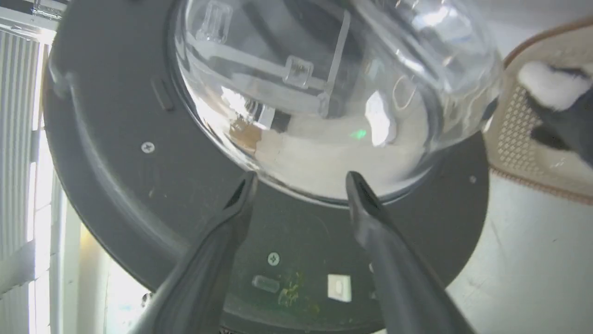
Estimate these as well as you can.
1. What is the depth value of the point at (477, 264), in mm?
479
2. Give the 3D distance separating the point at (531, 21) and the point at (514, 235). Measure in mm.
381
3. The point at (487, 304) from the point at (545, 148), distance, in mm?
324
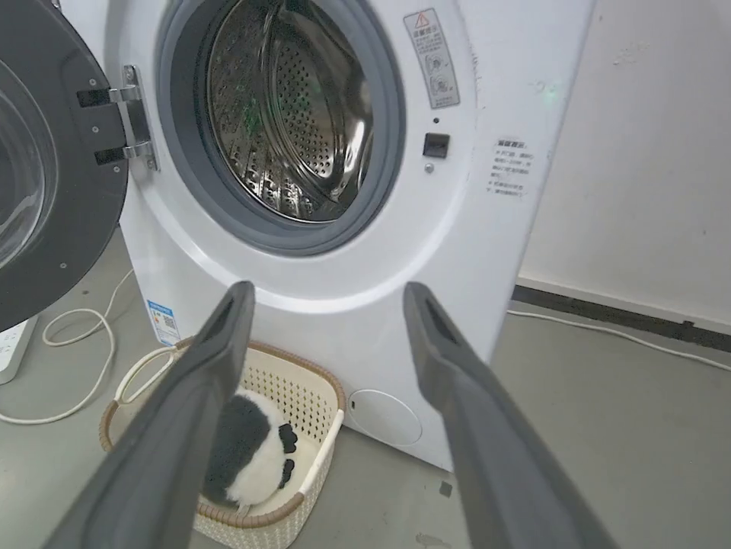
4. What is the depth value of the steel drum at (290, 114), in mm?
702
5. Give the 3D distance separating the steel drum at (290, 114) and the metal hinge at (126, 114). Measure in mm.
311
6. The machine at (480, 228) from the black door at (68, 251), distance, in mm?
521
